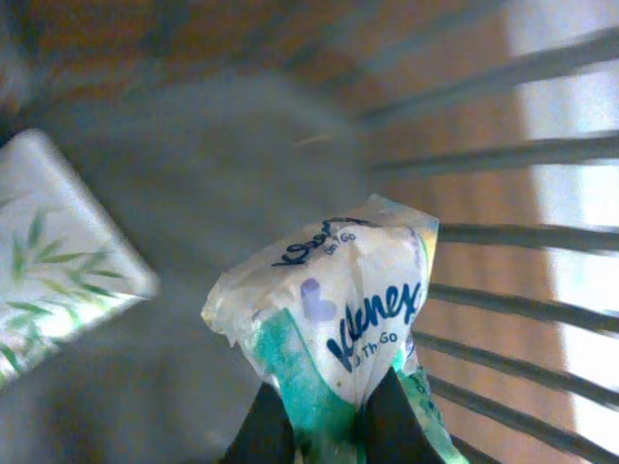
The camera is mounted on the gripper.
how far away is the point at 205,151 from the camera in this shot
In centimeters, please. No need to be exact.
18 centimeters.
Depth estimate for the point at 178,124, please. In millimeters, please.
169 millimeters.
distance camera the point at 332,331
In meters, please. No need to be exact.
0.07 meters.
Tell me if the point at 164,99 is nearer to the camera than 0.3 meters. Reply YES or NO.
YES.
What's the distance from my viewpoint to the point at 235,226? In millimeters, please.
187 millimeters.
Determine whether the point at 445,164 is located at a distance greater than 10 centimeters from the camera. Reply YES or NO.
YES.
